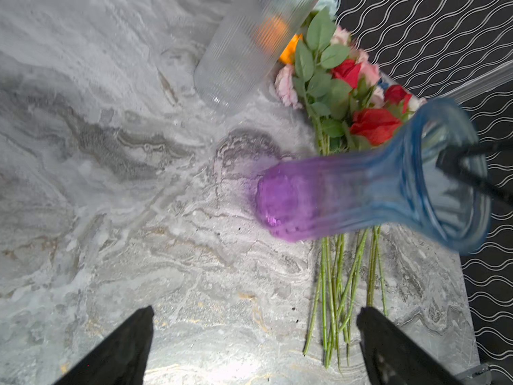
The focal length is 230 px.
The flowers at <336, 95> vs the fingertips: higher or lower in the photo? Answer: higher
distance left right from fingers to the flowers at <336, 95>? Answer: right by 5.3 in
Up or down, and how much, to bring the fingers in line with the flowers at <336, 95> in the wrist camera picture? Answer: up by 2.0 in
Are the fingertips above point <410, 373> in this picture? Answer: yes
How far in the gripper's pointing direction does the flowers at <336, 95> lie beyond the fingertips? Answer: about 13.6 in
